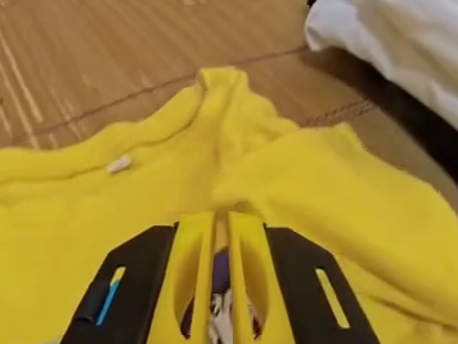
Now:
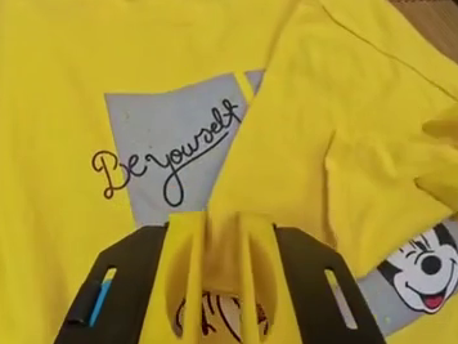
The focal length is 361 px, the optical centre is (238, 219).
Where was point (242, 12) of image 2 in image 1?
[139, 204]
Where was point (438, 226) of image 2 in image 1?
out of view
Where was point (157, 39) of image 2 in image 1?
[43, 267]
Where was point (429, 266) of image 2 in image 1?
out of view
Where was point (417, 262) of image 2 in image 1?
out of view
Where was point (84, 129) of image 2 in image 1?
out of view
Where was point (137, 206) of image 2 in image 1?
out of view
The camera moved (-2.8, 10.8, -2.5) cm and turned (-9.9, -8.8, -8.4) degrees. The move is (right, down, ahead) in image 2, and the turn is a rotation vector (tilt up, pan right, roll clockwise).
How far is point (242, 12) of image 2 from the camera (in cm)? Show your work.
Same point in image 1: (139, 204)
Lens distortion: too large to triangulate
Depth ≈ 26.3 cm
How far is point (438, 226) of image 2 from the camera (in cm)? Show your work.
Same point in image 1: out of view, so can't triangulate
Depth ≈ 20.3 cm
